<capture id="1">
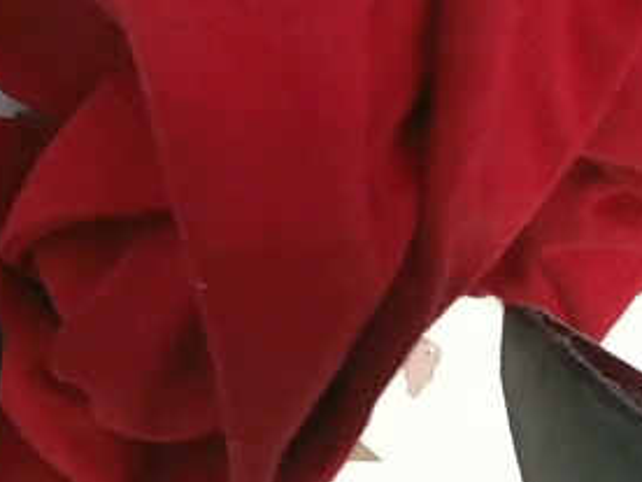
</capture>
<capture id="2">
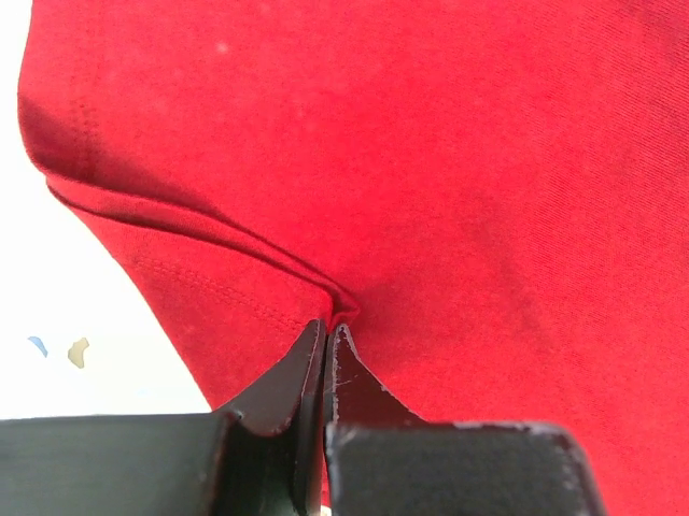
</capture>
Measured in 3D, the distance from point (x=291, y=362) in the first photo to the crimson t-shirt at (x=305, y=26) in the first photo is 2.0 in.
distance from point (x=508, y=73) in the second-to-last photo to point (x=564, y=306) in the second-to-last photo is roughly 4.1 in
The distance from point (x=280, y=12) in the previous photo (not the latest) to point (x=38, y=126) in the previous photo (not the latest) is 3.6 in.
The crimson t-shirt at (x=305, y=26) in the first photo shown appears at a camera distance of 4.6 in.
